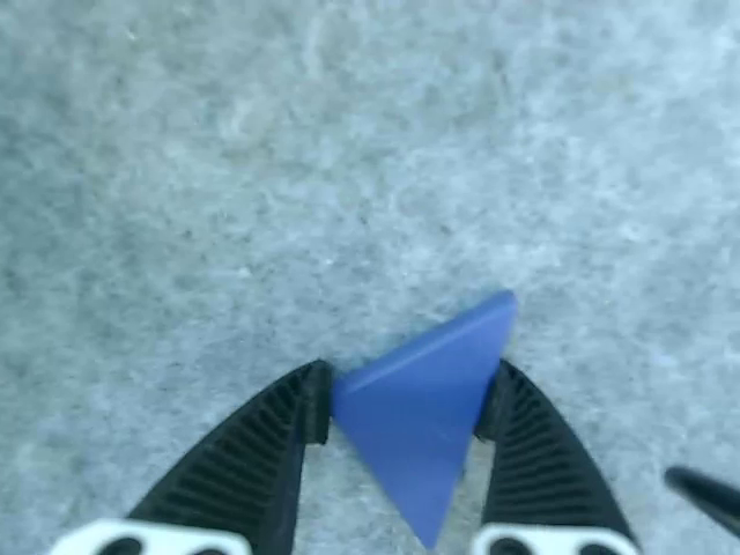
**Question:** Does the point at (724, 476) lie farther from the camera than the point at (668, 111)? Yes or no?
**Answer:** yes

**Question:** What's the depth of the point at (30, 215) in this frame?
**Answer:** 11.3 cm

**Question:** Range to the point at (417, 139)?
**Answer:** 10.0 cm

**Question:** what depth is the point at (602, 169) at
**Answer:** 10.0 cm

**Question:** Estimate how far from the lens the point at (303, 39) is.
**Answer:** 9.6 cm

